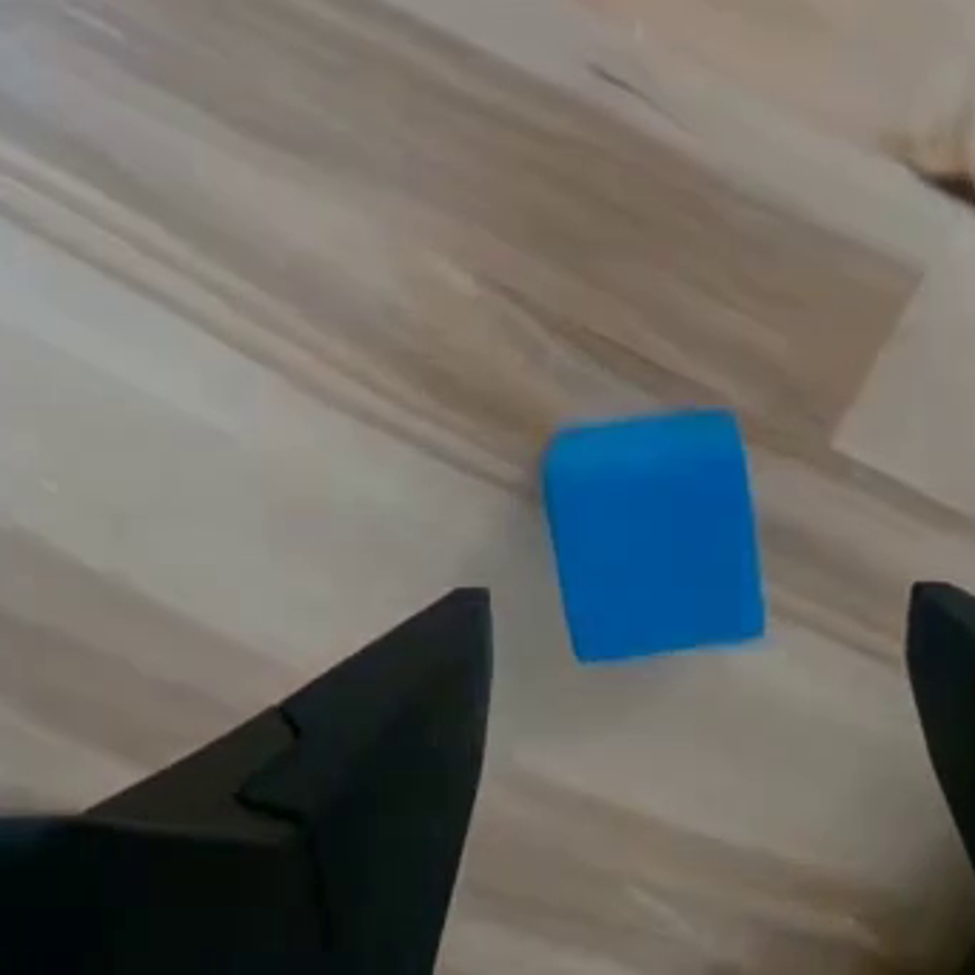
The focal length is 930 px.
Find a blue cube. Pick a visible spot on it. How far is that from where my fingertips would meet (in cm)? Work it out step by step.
Where the fingertips would meet: at (711, 620), depth ≈ 10.9 cm
Blue cube: at (651, 531), depth ≈ 13.5 cm
Ahead = object depth − fingertip depth = 13.5 − 10.9 = 2.6 cm
Right of the fingertips ≈ -0.6 cm
Down from the fingertips ≈ -0.9 cm
Distance = √(ahead² + right² + down²) = √(2.6² + (-0.6)² + (-0.9)²) = 2.8 cm
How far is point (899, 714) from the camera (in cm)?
17.6
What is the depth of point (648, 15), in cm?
14.7
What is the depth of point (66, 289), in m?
0.160
